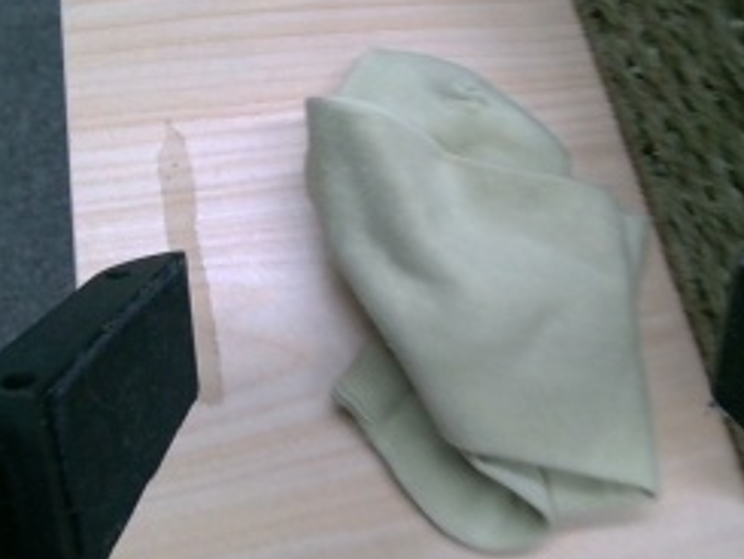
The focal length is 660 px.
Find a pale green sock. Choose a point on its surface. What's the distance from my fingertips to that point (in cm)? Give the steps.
Where the fingertips would meet: pixel (471, 300), depth ≈ 11.2 cm
Pale green sock: pixel (487, 250), depth ≈ 17.7 cm
Forward = object depth − fingertip depth = 17.7 − 11.2 = 6.5 cm
Right of the fingertips ≈ 1.0 cm
Down from the fingertips ≈ -1.2 cm
Distance = √(forward² + right² + down²) = √(6.5² + 1.0² + (-1.2)²) = 6.7 cm
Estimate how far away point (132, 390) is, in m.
0.082
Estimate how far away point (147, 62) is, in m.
0.215
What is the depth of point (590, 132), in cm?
22.4
